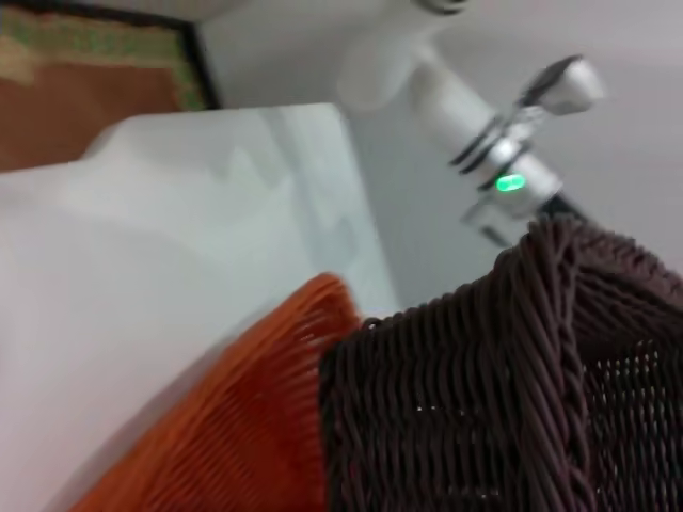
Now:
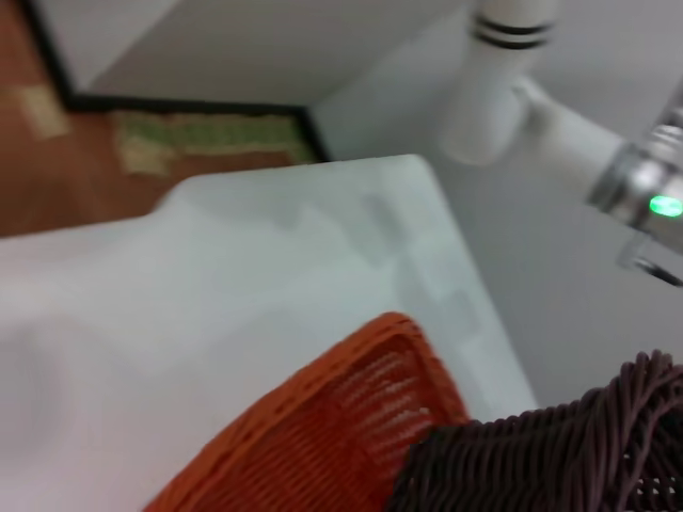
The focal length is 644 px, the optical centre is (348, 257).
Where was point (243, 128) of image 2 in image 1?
[123, 38]
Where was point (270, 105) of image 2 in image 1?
[155, 16]
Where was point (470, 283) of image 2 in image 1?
[370, 236]
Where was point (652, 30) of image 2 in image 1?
out of view
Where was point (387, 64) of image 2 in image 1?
out of view
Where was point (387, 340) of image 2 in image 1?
[318, 300]
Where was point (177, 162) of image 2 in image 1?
[48, 69]
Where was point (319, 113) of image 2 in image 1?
[207, 32]
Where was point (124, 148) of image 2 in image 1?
out of view
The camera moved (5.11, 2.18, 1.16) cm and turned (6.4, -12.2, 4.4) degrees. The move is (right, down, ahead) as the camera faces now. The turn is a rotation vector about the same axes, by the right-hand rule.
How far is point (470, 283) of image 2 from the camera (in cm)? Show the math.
Same point in image 1: (370, 236)
Lens distortion: small
With the camera's turn undone = (370, 236) rotated by (-6.4, 12.2, -4.4) degrees = (512, 302)
Parallax in x = 512 − 470 = 42 px
Pixels from centre = 512 − 348 = 164 px
Depth = (focal length × move right − pixels from centre × move ahead) / parallax = (644 × 5.11 − 164 × 1.16) / 42 = (3290.84 − 190.24) / 42 = 3100.6 / 42 = 73.8 cm
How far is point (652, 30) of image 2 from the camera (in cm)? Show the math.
Same point in image 1: out of view, so can't triangulate
Depth by eye ≈ 123.8 cm
